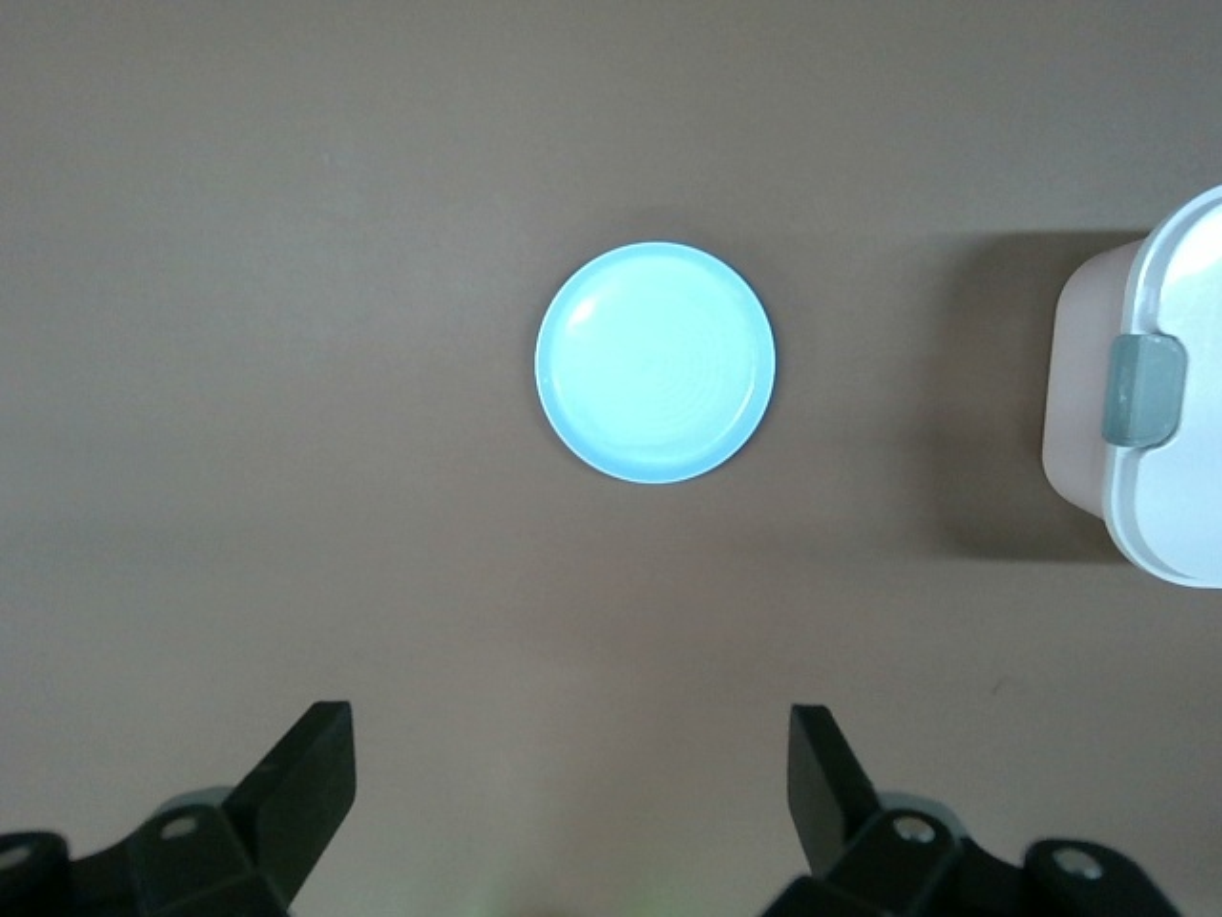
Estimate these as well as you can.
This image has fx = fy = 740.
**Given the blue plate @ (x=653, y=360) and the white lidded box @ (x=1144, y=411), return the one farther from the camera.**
blue plate

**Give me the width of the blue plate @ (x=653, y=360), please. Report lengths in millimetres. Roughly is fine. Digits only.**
187

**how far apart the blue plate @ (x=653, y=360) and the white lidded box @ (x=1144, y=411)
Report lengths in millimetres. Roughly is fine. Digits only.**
324

